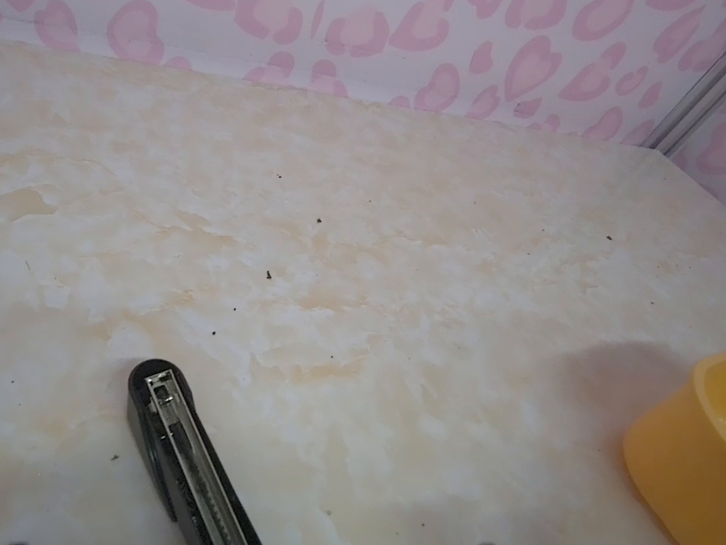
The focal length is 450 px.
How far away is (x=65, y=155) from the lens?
30.4cm

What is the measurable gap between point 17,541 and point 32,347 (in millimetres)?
91

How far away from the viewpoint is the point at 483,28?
0.616m

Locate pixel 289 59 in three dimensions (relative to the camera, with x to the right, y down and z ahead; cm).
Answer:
(-8.9, -22.9, 53.8)

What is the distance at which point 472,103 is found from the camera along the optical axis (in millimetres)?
683

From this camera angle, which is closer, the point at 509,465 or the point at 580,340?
the point at 509,465

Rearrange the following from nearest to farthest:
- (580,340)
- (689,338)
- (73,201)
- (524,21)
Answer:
(73,201) → (580,340) → (689,338) → (524,21)

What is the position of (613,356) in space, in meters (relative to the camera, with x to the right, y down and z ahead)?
(0.187, 0.064, 0.410)

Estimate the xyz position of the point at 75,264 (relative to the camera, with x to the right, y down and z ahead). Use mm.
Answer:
(-175, -6, 246)

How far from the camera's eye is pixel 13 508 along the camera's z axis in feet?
0.505

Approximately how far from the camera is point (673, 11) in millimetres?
710

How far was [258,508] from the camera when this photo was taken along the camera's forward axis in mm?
203

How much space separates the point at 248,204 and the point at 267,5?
9.99 inches

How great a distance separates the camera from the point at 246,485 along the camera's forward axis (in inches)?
8.16

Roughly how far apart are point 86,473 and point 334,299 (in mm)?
190

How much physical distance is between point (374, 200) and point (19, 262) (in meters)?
0.292

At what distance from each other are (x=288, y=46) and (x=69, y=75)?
0.799ft

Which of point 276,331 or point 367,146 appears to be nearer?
point 276,331

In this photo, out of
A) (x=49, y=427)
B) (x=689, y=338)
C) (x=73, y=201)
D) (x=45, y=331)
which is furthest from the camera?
(x=689, y=338)

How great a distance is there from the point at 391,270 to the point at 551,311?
0.140 metres

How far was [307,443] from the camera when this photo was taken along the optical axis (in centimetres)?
23.8

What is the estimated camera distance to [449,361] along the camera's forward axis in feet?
1.073

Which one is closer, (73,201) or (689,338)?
(73,201)
